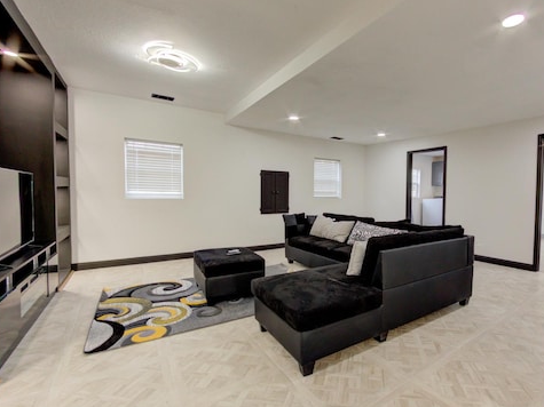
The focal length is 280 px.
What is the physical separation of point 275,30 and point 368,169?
5.60 m

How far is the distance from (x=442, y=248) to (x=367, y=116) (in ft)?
9.43

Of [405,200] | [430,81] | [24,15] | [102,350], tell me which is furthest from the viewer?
[405,200]

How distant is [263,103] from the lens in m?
4.23

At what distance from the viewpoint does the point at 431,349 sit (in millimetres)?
2104

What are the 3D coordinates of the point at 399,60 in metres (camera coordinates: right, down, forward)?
(1.25, -1.39, 2.73)

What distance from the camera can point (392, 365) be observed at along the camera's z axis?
1.92 m

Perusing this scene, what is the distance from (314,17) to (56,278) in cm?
420

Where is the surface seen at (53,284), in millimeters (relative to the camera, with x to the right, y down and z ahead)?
(-2649, 1000, 3475)

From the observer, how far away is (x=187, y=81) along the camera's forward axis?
13.1 ft

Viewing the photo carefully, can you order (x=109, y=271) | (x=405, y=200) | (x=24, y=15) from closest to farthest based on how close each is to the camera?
(x=24, y=15) < (x=109, y=271) < (x=405, y=200)

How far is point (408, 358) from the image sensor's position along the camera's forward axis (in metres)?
1.99

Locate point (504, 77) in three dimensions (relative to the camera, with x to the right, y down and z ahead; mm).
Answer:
(2616, -1407, 3056)

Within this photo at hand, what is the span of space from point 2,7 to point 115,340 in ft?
9.11

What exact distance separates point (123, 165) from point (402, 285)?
4504mm

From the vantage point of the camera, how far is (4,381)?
1864 mm

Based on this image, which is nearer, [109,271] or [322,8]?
[322,8]

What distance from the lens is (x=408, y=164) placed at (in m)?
6.54

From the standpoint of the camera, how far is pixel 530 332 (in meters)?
2.33

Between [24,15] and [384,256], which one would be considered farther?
[24,15]

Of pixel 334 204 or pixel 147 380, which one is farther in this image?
pixel 334 204

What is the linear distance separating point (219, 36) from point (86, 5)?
42.6 inches

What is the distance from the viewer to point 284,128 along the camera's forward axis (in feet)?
19.2
